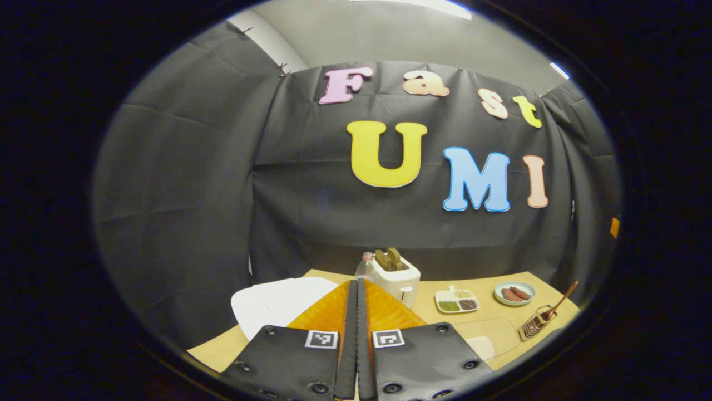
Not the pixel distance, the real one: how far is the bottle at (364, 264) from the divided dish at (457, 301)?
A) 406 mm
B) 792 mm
A

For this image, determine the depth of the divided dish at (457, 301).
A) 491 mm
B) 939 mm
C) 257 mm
A

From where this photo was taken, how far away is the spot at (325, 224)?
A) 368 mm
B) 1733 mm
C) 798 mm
C

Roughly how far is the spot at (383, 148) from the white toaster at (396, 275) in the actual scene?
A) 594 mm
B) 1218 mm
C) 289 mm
A

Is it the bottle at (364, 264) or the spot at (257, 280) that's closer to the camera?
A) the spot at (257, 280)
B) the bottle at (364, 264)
B

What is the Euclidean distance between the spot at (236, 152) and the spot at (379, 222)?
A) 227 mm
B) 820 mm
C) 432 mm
B

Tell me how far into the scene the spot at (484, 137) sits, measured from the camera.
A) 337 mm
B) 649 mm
B

